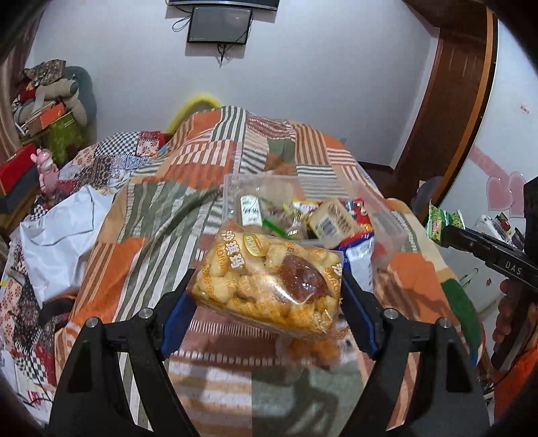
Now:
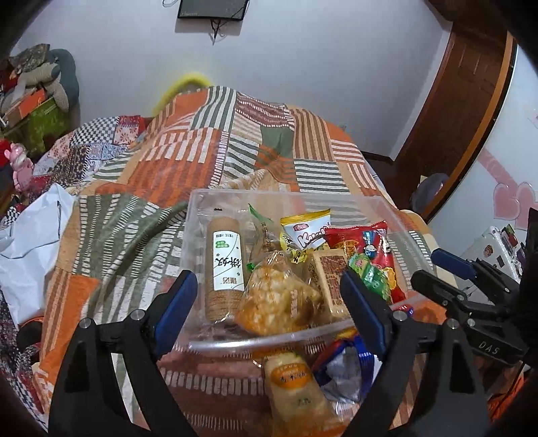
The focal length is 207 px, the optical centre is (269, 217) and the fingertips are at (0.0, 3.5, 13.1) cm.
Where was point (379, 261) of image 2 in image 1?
[358, 221]
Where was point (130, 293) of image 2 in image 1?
[175, 246]
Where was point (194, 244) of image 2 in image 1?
[227, 212]
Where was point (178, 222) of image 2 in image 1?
[211, 201]
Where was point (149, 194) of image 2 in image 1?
[188, 182]
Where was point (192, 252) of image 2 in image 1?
[226, 216]
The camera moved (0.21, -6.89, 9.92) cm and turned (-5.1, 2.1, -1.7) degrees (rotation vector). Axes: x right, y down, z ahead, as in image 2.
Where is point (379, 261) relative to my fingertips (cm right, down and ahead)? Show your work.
Match in image 1: (358, 221)
Lens distortion: too large to triangulate
Depth: about 21.6 cm
Right of the camera: about 12.9 cm
Down from the camera: about 5.2 cm
Offset = (right, down, depth) - fingertips = (12.9, 5.2, 21.6) - (0.0, 3.5, 13.1) = (12.9, 1.7, 8.5) cm
If I closed now, would that point be between the fingertips? no
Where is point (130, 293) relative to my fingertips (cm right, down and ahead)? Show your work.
Match in image 1: (175, 246)
Lens distortion: too large to triangulate
Depth: about 17.3 cm
Right of the camera: about -14.8 cm
Down from the camera: about 8.1 cm
Offset = (right, down, depth) - fingertips = (-14.8, 8.1, 17.3) - (0.0, 3.5, 13.1) = (-14.8, 4.6, 4.2) cm
If I closed now, would that point be between the fingertips? no
